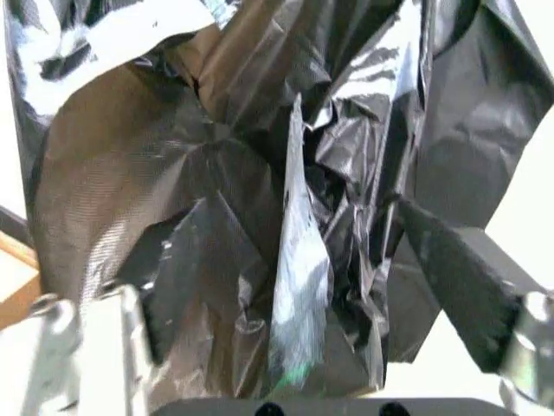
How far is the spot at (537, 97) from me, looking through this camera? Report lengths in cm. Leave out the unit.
24.1

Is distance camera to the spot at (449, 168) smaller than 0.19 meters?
Nope.

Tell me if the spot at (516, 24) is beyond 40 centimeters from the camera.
Nope.

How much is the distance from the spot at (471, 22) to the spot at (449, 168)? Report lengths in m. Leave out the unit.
0.095

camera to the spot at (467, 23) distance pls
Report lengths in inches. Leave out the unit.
9.0

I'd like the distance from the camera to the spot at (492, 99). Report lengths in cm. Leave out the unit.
24.5

